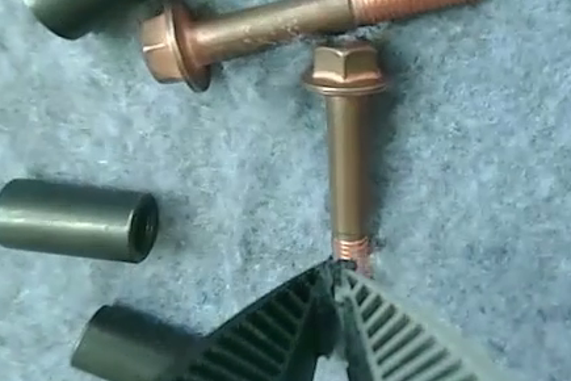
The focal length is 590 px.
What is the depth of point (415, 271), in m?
0.156
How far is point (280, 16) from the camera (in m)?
0.124
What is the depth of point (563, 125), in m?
0.139
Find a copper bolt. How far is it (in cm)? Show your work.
Position in the image: (179, 45)
Endpoints: (144, 53), (445, 7)
Size in the image = sqrt((445 - 144)**2 + (53 - 7)**2) = 304 px
Physical size ~ 6.5 cm
Distance from the camera = focal length * physical size / size in the image = 590 * 6.5 / 304 = 12.6 cm
